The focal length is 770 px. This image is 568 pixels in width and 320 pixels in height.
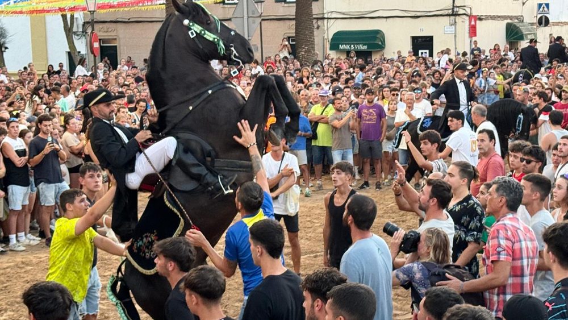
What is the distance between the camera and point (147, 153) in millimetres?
6516

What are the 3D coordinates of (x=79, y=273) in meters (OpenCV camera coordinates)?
(-1.91, 1.06, 7.21)

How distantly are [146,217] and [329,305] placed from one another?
3.01m

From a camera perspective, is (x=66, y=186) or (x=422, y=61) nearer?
(x=66, y=186)

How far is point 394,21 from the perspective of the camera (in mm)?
37250

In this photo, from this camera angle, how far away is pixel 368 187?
1617 cm

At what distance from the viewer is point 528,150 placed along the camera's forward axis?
8.72 metres

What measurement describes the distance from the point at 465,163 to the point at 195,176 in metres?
2.63

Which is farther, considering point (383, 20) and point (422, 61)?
point (383, 20)

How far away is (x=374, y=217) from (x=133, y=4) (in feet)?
78.9

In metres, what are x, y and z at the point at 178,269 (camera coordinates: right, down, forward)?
(-0.76, 0.78, 5.51)

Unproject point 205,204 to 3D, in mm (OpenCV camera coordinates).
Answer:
(-690, 392, 6797)

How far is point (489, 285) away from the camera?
5.77 m

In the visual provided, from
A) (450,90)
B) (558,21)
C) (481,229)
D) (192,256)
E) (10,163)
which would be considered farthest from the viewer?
(558,21)

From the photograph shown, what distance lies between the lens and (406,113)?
15680 millimetres

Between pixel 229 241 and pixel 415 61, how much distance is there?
2317 cm

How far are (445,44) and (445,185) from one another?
30653mm

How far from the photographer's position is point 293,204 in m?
10.1

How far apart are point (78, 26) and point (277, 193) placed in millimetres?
34719

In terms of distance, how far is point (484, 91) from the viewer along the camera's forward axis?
21219 millimetres

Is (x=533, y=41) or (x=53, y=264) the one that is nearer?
(x=53, y=264)

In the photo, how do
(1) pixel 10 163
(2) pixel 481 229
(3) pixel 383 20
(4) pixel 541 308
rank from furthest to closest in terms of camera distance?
(3) pixel 383 20 > (1) pixel 10 163 > (2) pixel 481 229 > (4) pixel 541 308

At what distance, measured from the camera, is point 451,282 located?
547 cm
